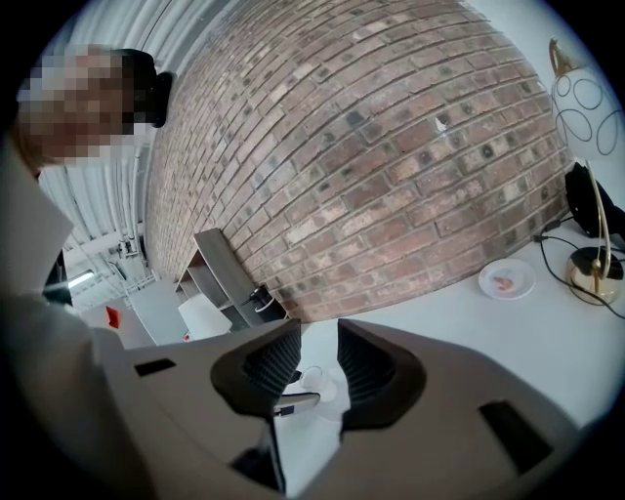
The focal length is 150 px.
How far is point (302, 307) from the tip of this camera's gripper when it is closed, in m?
0.517

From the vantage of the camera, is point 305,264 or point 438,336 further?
point 305,264

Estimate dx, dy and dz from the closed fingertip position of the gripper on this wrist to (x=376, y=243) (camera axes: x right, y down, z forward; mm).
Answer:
(174, -67, 281)

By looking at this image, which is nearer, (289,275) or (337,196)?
(337,196)

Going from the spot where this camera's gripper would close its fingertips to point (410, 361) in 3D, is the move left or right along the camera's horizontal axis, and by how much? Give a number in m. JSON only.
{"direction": "right", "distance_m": 0.047}

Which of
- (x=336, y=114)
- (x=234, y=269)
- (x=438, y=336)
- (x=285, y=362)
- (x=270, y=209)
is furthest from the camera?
(x=234, y=269)

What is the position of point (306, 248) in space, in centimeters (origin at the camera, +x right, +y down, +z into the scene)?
(-3.0, -0.1, 47.9)

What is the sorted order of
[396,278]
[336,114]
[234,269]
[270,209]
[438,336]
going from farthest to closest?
[234,269] → [270,209] → [396,278] → [336,114] → [438,336]

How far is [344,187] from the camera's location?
14.50 inches

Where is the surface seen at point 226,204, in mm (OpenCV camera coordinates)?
(-379, -187, 559)

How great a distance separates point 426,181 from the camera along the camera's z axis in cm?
28.7

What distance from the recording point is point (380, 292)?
432mm

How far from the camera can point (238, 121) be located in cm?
40.4

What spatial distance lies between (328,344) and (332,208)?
0.425 metres

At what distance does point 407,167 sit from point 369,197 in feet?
0.394

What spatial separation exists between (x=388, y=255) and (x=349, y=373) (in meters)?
0.357

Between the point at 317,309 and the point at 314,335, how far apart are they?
0.101 metres

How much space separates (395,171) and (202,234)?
2.373 feet

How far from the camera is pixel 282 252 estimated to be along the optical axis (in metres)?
0.524

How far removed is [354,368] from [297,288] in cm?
49.4

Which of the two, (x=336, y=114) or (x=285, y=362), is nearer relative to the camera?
(x=285, y=362)

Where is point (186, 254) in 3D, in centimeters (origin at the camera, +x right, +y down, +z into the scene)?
(-99.2, 4.4, 92.2)

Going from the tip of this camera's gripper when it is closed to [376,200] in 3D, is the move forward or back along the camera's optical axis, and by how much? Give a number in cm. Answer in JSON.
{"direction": "forward", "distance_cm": 24.4}

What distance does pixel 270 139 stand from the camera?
1.283 ft

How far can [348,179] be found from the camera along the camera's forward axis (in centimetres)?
35.7

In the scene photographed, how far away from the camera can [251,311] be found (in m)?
0.567

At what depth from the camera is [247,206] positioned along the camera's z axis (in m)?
0.513
